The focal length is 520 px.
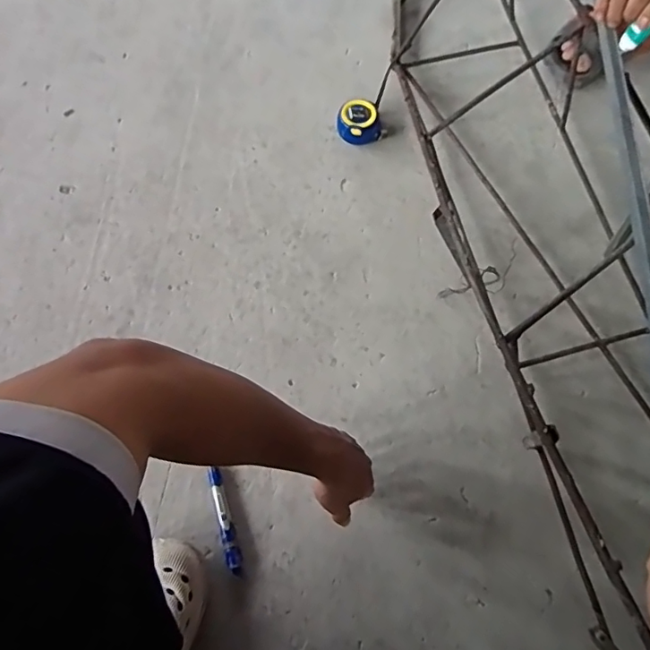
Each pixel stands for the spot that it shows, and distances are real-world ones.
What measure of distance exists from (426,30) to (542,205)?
418 millimetres

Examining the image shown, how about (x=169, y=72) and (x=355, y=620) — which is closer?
(x=355, y=620)

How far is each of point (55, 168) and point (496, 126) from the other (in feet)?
2.432

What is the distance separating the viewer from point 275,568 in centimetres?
64.5

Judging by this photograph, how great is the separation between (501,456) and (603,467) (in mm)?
141

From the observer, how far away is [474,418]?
2.320ft

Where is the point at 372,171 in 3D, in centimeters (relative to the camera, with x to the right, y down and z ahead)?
(7.8, -25.4, 85.4)

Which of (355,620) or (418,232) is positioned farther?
(418,232)

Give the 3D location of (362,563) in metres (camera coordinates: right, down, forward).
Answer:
(0.047, 0.299, 0.647)

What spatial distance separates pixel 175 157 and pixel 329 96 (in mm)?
288

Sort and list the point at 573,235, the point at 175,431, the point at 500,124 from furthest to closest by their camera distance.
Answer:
the point at 500,124 > the point at 573,235 > the point at 175,431

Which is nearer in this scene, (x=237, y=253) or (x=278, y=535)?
(x=278, y=535)

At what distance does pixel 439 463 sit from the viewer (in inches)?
27.10

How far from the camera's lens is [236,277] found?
2.595 feet

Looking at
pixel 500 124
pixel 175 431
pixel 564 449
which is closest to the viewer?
pixel 175 431

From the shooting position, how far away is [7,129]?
2.925ft

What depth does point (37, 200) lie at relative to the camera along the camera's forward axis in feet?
2.732

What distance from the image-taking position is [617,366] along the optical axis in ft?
2.337

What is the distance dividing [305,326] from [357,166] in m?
0.296

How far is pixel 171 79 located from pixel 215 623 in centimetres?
87.5

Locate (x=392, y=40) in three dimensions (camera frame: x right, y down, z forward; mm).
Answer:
(122, -513, 931)

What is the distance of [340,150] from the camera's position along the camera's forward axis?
2.843 feet

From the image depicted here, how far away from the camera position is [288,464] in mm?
466
